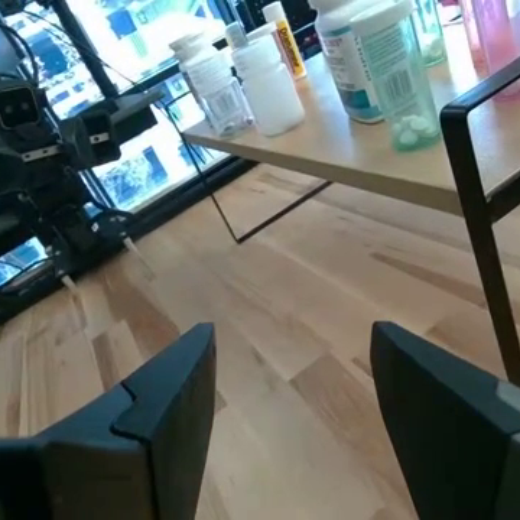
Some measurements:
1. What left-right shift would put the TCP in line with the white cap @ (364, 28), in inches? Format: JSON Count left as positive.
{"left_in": -1.8}
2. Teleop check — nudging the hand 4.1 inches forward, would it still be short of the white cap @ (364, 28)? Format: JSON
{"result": true}
